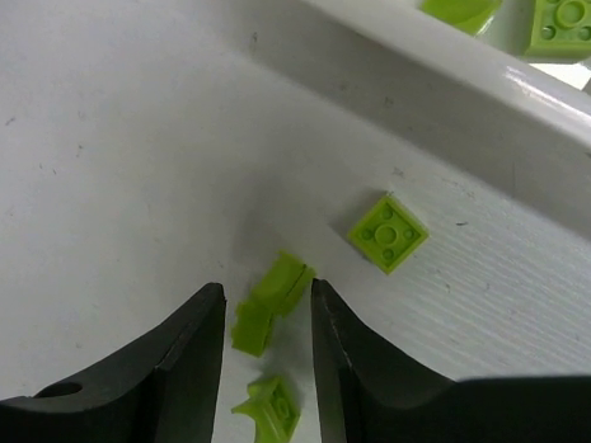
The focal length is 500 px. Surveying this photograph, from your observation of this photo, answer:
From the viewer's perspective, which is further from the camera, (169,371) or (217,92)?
(217,92)

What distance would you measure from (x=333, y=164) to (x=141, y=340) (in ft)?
0.253

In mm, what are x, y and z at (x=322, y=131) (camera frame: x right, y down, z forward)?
(8, -26, 148)

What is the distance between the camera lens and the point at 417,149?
14.3cm

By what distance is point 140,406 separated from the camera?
64mm

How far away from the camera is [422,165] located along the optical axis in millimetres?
143

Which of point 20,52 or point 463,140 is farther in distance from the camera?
point 20,52

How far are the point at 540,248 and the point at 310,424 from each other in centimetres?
8.9

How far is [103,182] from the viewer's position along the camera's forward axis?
167 millimetres

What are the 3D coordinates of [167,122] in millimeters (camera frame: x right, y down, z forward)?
(-41, -31, 159)

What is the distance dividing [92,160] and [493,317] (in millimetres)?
136

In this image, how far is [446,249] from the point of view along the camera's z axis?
145mm

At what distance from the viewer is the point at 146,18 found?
0.155m

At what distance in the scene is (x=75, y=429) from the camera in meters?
0.044

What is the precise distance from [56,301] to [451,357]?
0.136 meters

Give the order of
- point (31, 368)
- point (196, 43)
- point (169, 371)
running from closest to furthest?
point (169, 371) → point (196, 43) → point (31, 368)

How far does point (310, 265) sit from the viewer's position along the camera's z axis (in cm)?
15.5
